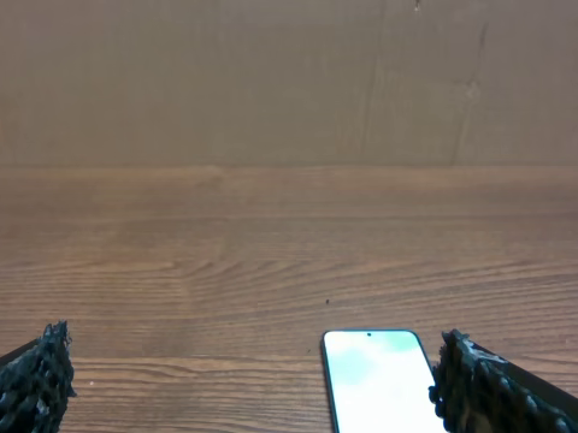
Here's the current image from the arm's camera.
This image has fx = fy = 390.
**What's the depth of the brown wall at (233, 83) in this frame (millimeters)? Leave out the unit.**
565

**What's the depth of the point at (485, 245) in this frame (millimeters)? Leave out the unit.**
445

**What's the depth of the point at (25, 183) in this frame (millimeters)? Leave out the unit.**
548

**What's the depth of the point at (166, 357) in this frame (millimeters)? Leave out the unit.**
294

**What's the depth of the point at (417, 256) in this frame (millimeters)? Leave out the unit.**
422

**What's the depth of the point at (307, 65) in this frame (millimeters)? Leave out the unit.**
562

